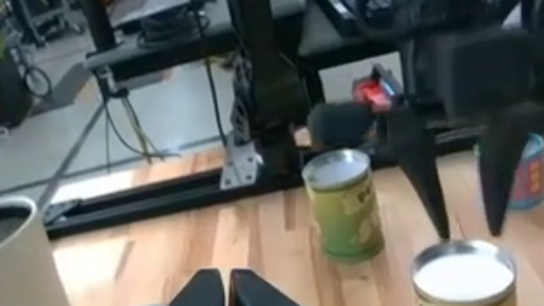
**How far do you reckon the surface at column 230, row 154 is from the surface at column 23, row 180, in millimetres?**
3030 mm

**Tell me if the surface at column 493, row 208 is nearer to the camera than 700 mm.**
yes

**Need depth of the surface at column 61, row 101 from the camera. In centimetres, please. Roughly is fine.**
481 cm

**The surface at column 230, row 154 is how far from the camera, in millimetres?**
867 mm

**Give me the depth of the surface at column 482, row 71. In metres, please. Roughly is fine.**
0.34 m

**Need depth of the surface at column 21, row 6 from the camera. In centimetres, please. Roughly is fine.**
542 cm

